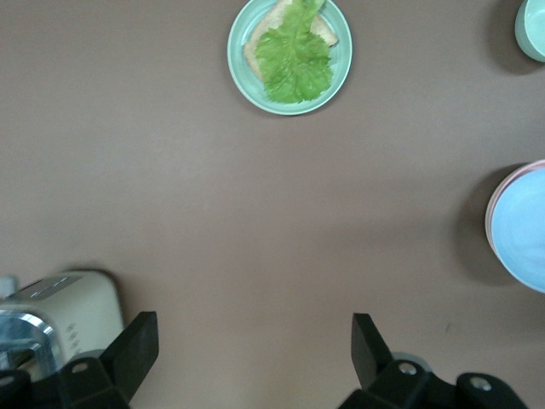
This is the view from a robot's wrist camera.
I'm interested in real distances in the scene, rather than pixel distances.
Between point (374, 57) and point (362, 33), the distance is 1.7 inches.
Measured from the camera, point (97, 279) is 22.5 inches away.
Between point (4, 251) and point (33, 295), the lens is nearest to point (33, 295).
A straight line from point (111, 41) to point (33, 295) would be 16.7 inches long.
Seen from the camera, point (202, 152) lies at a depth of 22.6 inches.
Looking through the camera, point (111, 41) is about 21.8 inches away.
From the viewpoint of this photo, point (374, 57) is 21.5 inches away.
